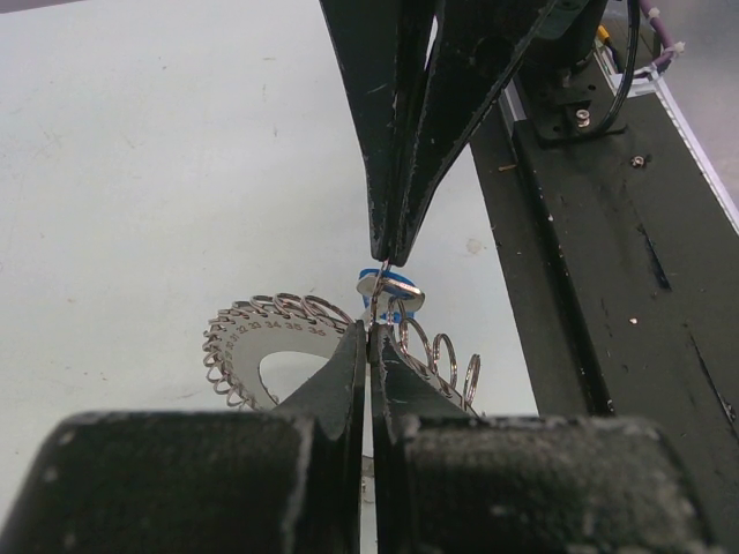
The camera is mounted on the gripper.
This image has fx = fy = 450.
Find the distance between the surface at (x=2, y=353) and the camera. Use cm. around 32.9 centimetres
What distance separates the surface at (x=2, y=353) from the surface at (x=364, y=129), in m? around 0.358 metres
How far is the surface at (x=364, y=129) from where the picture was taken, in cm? around 11.4 centimetres
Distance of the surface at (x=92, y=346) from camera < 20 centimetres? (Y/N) N
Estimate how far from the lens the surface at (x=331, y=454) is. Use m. around 0.045 metres
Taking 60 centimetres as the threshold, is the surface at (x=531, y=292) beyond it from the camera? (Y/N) N
